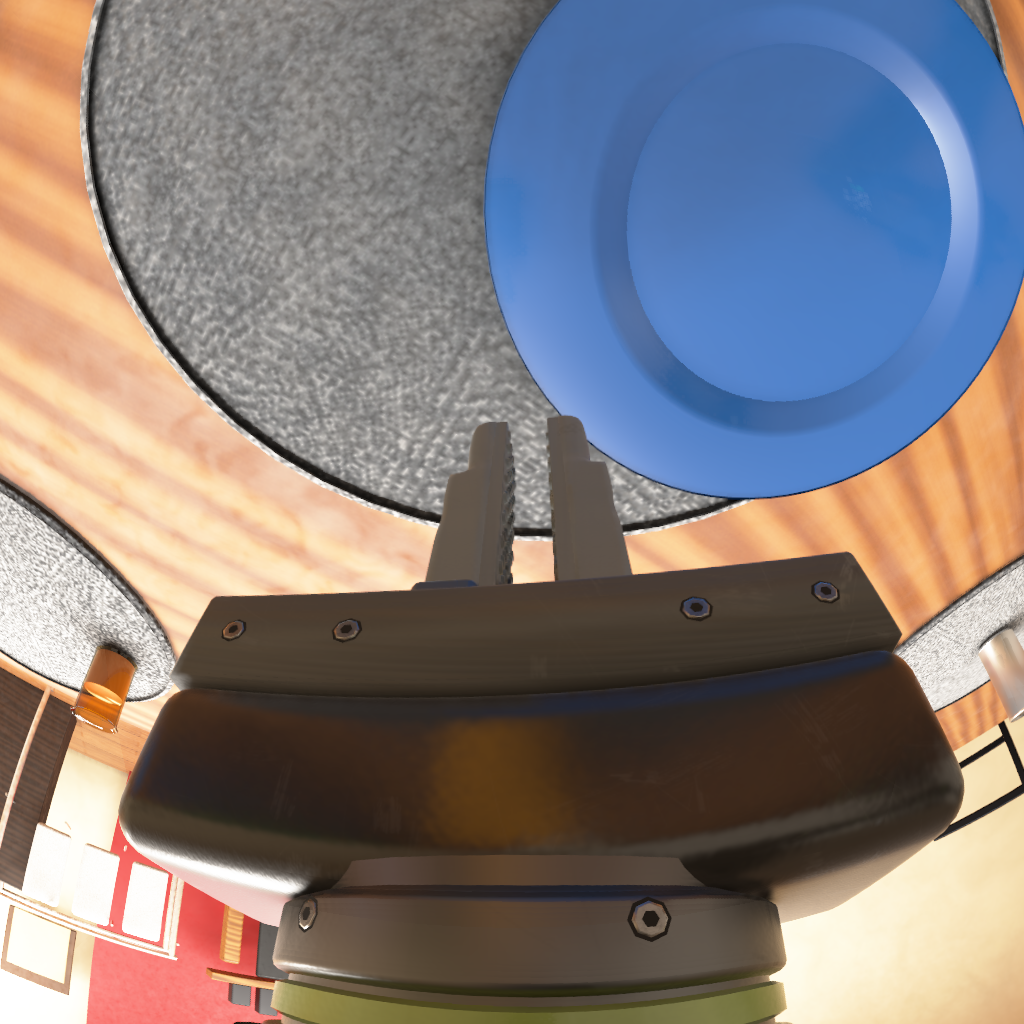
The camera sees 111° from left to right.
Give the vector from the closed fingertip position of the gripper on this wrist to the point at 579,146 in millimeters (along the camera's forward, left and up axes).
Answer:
(0, -19, 116)

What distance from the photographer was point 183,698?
0.210 ft

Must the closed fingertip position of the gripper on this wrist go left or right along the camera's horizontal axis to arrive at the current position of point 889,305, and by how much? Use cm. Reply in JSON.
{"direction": "right", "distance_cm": 19.2}

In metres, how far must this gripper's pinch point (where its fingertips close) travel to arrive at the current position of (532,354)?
0.08

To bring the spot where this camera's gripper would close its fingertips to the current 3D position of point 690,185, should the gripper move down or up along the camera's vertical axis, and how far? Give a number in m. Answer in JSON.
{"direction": "up", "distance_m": 0.115}

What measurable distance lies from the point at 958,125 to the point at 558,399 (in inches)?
9.80

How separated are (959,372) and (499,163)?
27.7cm

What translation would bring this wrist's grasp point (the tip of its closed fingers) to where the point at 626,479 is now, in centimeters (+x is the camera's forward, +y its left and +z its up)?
(14.1, -6.1, -0.1)

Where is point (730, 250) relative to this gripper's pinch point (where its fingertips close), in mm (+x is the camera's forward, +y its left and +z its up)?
(38, -91, 95)

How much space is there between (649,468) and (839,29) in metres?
0.24

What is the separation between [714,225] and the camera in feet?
0.63

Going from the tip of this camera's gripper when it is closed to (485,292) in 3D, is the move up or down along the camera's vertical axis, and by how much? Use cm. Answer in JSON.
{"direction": "up", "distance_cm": 7.9}

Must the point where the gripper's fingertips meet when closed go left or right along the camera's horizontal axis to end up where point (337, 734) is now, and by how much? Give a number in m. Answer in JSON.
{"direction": "left", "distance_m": 0.027}

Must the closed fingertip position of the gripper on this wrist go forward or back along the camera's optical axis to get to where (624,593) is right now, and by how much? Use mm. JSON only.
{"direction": "back", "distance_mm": 88}

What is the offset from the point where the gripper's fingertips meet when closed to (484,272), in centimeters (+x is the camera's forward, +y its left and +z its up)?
(5.5, 1.8, 8.6)

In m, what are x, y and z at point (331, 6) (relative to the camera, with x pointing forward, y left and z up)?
(0.129, 0.070, 0.196)

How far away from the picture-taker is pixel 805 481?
279 millimetres

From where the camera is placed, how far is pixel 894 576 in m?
0.40

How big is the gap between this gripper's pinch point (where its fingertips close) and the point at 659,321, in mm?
110

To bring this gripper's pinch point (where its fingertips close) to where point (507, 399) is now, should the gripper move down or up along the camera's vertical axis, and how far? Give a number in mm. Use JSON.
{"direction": "up", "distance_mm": 37}
